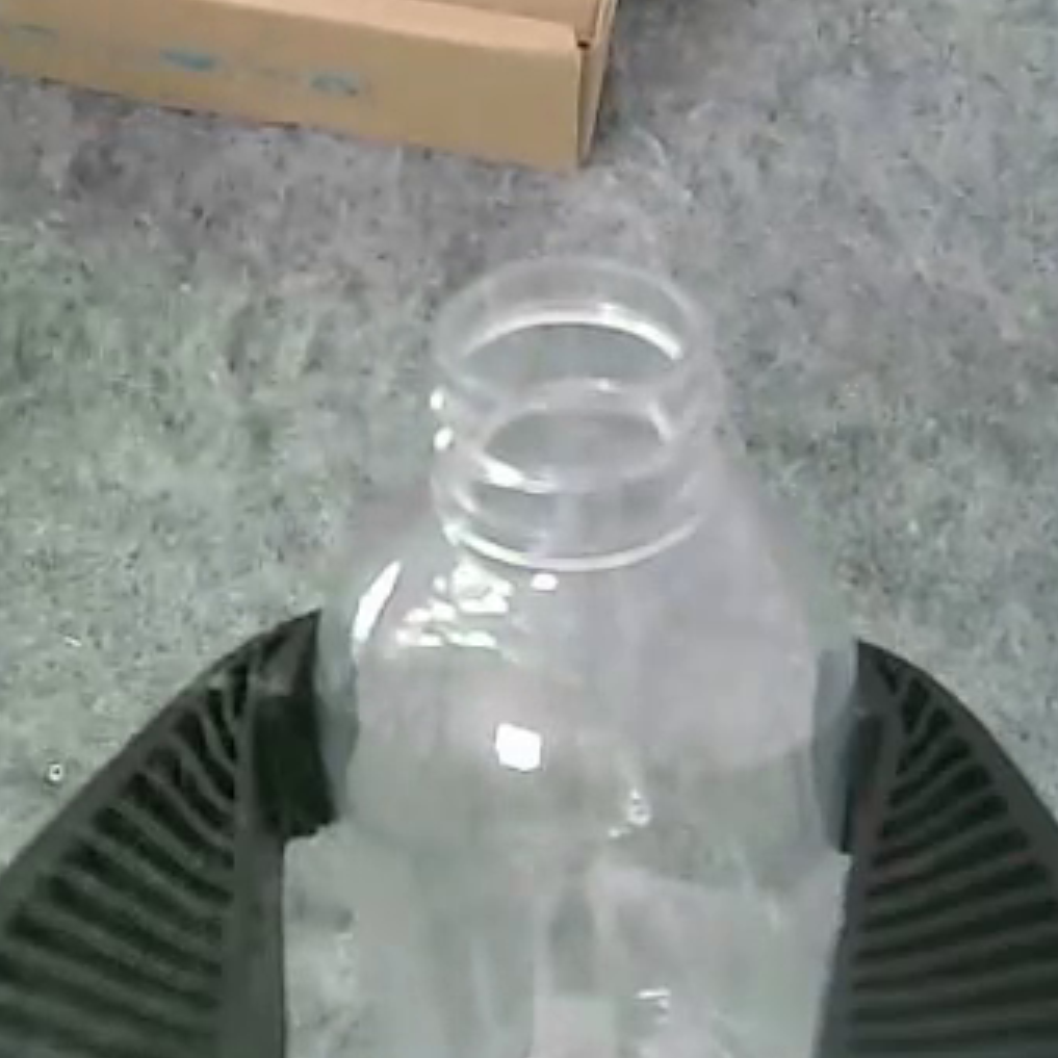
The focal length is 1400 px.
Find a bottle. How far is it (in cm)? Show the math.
Location: (582, 666)
Edges: (326, 727), (844, 727)
Size in pixels = 844 - 326 = 518 px
True size ~ 4.7 cm
Distance from the camera = focal length * true size / size in pixels = 1400 * 4.7 / 518 = 12.7 cm
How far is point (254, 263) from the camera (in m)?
0.25
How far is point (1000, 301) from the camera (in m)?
0.25
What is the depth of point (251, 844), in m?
0.10
